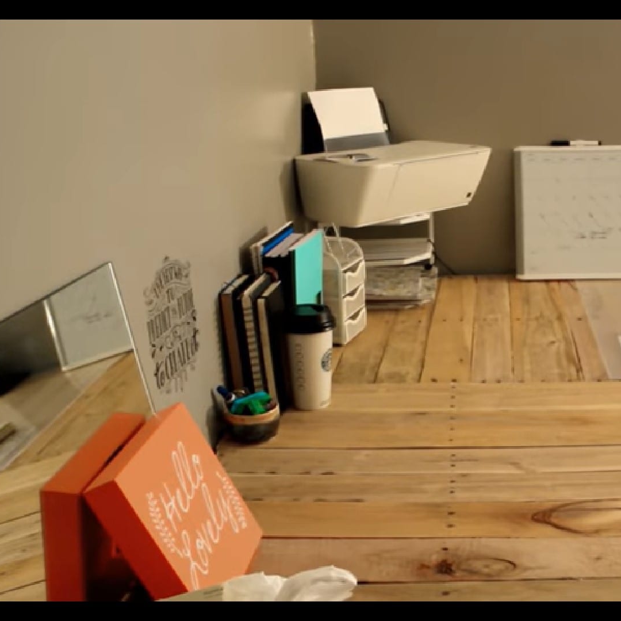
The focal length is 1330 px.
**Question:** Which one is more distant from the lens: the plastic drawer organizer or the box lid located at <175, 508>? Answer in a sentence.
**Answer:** It's the plastic drawer organizer.

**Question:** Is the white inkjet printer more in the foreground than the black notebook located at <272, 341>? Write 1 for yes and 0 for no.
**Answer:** 0

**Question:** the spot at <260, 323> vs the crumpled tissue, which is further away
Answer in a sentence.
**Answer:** I'd go with the spot at <260, 323>.

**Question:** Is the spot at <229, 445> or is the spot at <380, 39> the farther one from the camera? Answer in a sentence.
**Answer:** The spot at <380, 39>, it's more distant.

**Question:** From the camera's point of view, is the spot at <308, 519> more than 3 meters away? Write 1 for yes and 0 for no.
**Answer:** 0

